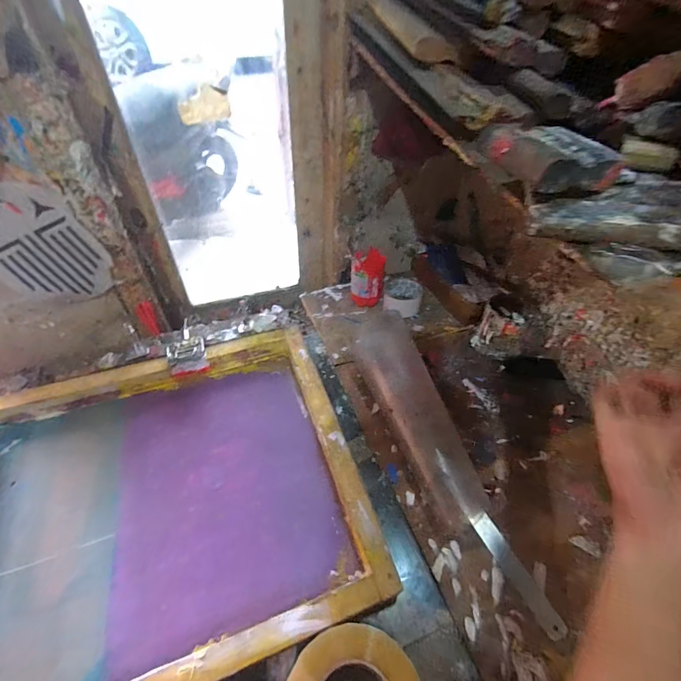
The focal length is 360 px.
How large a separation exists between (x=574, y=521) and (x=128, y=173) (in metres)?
0.901

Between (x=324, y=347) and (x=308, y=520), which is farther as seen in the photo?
(x=324, y=347)

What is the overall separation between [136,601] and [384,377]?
433 millimetres

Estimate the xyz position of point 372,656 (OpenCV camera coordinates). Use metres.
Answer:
(0.033, 0.324, 0.370)

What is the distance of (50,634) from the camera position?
407 mm

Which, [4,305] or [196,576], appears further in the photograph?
[4,305]

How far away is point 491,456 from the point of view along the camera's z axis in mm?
567

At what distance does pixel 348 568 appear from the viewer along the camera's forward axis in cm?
46.4

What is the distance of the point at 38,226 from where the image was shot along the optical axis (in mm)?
569

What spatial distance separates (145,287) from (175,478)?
396 millimetres

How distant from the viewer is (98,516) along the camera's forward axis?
1.622 ft

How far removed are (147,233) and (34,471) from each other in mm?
450

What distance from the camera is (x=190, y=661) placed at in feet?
1.218

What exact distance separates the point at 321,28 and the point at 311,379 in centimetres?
56.1

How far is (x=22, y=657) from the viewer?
0.394 metres

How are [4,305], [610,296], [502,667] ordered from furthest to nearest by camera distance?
[4,305] > [610,296] > [502,667]

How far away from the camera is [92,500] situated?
50.8cm

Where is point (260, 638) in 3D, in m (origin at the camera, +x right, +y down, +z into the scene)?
(-0.086, 0.319, 0.387)

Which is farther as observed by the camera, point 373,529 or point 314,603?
point 373,529

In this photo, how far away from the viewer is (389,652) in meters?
0.370

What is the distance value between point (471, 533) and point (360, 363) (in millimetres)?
297

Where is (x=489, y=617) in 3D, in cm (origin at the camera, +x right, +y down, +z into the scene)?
(17.9, 33.4, 43.6)

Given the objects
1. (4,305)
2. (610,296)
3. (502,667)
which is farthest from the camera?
(4,305)
